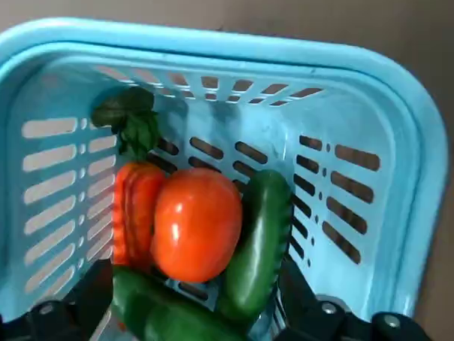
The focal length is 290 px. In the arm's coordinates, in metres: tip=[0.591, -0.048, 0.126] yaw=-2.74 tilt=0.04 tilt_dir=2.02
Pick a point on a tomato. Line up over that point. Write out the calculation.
Tomato: at (199, 207)
Spot straight below the gripper: (202, 227)
Offset right in the picture ~ -0.003 m
Offset up in the picture ~ 0.013 m
Picture right, in the arm's axes = (cos(yaw), sin(yaw)) = (cos(-2.74), sin(-2.74)) = (-0.920, -0.391)
Picture up, in the arm's axes = (-sin(yaw), cos(yaw)) = (0.391, -0.920)
Move = offset right * picture right + offset up * picture up = -0.003 * (-0.920, -0.391) + 0.013 * (0.391, -0.920) = (0.008, -0.011) m
New position = tip + move = (0.591, -0.048) + (0.008, -0.011) = (0.599, -0.059) m
Length of the move = sqrt(0.008**2 + (-0.011)**2) = 0.014 m
Lined up already (within 0.02 m)? 0.014 < 0.02, so yes
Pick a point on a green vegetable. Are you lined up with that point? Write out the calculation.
Green vegetable: at (251, 275)
Spot straight below the gripper: (202, 227)
Offset right in the picture ~ 0.038 m
Offset up in the picture ~ -0.053 m
Picture right, in the arm's axes = (cos(yaw), sin(yaw)) = (cos(-2.74), sin(-2.74)) = (-0.920, -0.391)
Picture up, in the arm's axes = (-sin(yaw), cos(yaw)) = (0.391, -0.920)
Move = offset right * picture right + offset up * picture up = 0.038 * (-0.920, -0.391) + (-0.053) * (0.391, -0.920) = (-0.056, 0.034) m
New position = tip + move = (0.591, -0.048) + (-0.056, 0.034) = (0.535, -0.014) m
Length of the move = sqrt((-0.056)**2 + 0.034**2) = 0.066 m
Lined up (within 0.02 m)? 0.066 >= 0.02, so no
